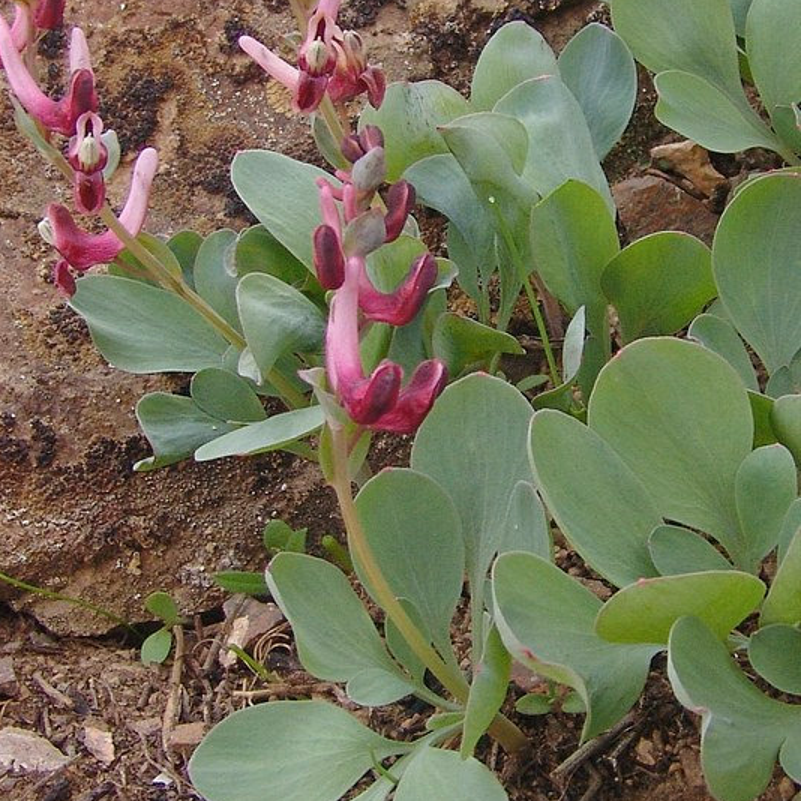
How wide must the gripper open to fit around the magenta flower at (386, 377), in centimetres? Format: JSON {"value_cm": 1.4}
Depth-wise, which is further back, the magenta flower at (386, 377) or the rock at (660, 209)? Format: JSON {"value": "rock"}
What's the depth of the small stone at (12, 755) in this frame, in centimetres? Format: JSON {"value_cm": 31.5}
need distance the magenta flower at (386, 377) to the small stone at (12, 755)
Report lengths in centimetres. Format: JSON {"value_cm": 11.1}
